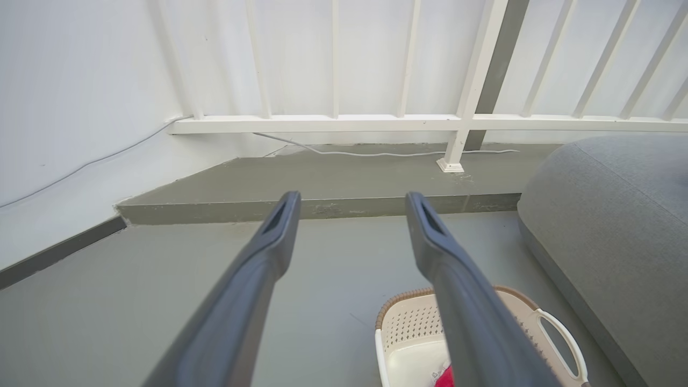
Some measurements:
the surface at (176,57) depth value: 63.7 cm.
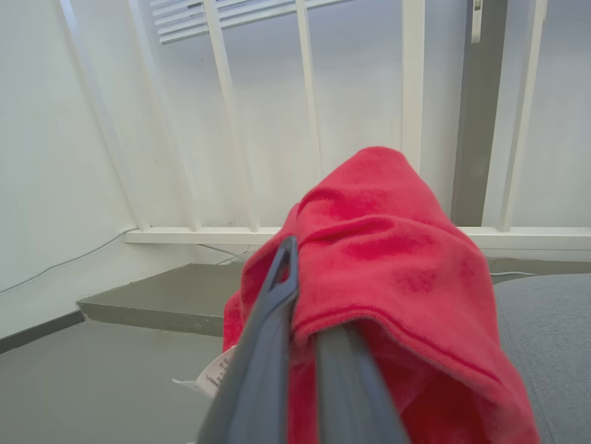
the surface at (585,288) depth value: 35.8 cm.
